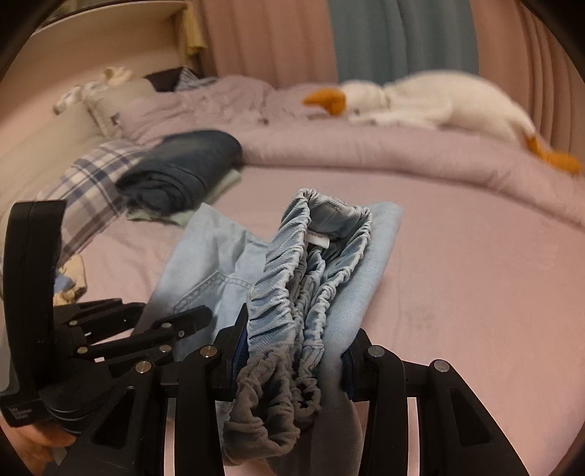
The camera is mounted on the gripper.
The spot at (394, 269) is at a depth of 20 centimetres.
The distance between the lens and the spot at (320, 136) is 38 centimetres.
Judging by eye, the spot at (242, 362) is 8 centimetres from the camera.
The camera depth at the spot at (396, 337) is 15 centimetres.
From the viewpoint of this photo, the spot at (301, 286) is 11 centimetres away.
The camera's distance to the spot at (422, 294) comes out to 17 centimetres.
